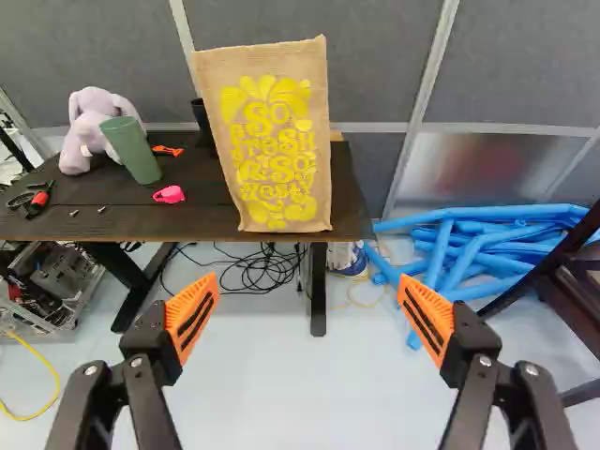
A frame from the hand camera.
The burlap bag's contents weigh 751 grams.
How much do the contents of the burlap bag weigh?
751 grams

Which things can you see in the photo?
A burlap bag, a green cup, a plush toy, a dark table, black cables, blue tubes and two orange gripper fingers are in view.

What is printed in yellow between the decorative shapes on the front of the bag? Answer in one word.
Lettering

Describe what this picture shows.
A gripper with two orange fingers faces a dark table holding a tall bag, a cup, a plush toy and some small items, with cables and blue tubes on the floor behind.

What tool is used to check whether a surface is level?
A spirit level

In this image, which is closer: the point at (241, 249) or the point at (148, 370)? Tell me briefly.
The point at (148, 370), it seems.

Estimate the distance between the camera and the worktop @ (192, 217). Tell me briefly.
Depth: 0.555 metres.

Which is nearest the camera out of the point at (491, 60) and the bag @ (275, 141)? Tell me briefly.
The bag @ (275, 141), I think.

